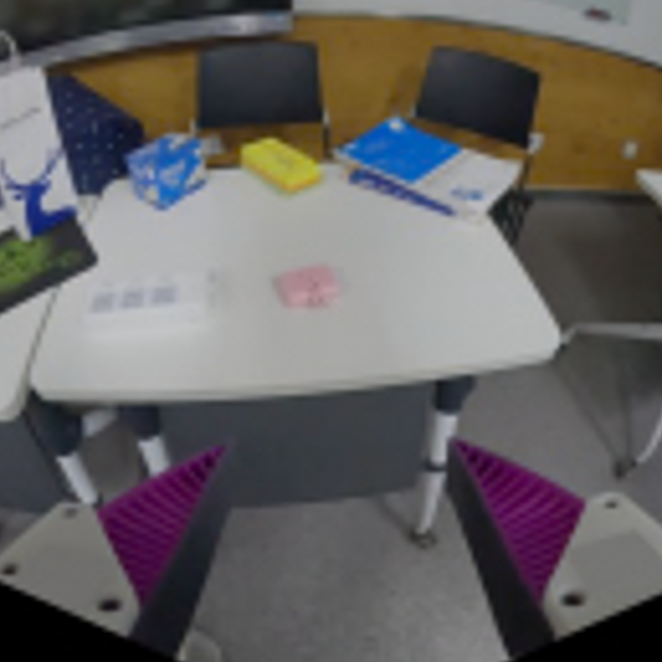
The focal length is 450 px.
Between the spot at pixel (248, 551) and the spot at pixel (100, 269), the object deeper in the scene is the spot at pixel (248, 551).
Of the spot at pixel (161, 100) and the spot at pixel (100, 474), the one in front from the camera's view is the spot at pixel (100, 474).
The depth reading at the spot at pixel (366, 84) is 164 cm.
